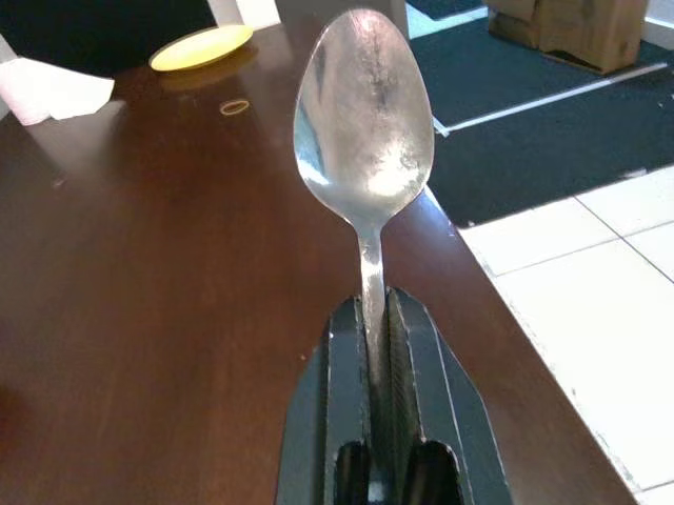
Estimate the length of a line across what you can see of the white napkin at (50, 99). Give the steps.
True size ≈ 8.4 cm
Edges: (46, 118), (58, 68)
Size in the image = √((58 − 46)² + (118 − 68)²) = 51 px
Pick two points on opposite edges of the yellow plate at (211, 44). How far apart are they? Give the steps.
True size ≈ 19.0 cm
Edges: (150, 65), (252, 31)
Size in the image = √((252 − 150)² + (65 − 31)²) = 108 px
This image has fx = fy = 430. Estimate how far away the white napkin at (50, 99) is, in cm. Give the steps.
Distance from the camera = focal length × true size ÷ size in the image = 430 × 8.4 ÷ 51 = 70.8 cm
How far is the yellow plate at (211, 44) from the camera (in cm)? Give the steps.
Distance from the camera = focal length × true size ÷ size in the image = 430 × 19.0 ÷ 108 = 75.6 cm
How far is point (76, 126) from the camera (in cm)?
61.6
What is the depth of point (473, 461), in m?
0.063
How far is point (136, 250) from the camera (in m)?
0.331
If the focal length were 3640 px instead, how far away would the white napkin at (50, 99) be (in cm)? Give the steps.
Distance from the camera = focal length × true size ÷ size in the image = 3640 × 8.4 ÷ 51 = 599.5 cm
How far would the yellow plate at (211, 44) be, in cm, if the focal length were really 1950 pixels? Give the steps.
Distance from the camera = focal length × true size ÷ size in the image = 1950 × 19.0 ÷ 108 = 343.1 cm
